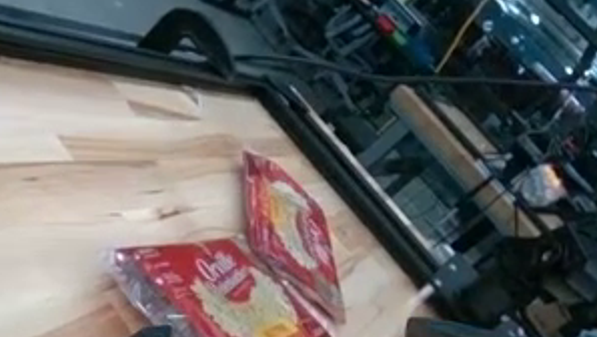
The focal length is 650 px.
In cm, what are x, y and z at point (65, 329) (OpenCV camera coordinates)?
(-11.4, 7.8, 29.9)

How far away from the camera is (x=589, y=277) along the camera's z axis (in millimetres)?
717

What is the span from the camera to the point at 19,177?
1.172ft

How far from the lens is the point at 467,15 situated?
370.7cm

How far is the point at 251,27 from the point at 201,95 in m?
3.115

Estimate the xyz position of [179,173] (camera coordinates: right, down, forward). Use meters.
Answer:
(-0.096, 0.004, 0.514)

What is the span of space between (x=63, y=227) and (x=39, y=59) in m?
0.171

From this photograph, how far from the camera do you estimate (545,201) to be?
6.242 ft

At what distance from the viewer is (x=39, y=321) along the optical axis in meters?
0.290

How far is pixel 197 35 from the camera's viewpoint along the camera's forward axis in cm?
70.8

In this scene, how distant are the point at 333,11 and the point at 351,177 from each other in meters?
2.978

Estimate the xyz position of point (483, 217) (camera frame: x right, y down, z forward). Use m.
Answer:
(0.523, 0.145, 1.918)

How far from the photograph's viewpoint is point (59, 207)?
368mm

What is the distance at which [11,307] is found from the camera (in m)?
0.284

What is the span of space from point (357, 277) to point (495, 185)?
1.367m

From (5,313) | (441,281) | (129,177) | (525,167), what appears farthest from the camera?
(525,167)

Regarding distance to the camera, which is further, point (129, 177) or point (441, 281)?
point (441, 281)

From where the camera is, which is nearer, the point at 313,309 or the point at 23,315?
the point at 23,315

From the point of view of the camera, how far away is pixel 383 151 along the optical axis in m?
2.070

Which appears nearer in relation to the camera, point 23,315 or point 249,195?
point 23,315

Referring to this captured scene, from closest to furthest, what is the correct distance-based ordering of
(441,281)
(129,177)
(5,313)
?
(5,313), (129,177), (441,281)

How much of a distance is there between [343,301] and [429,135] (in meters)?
1.454

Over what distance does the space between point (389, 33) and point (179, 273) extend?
3373mm
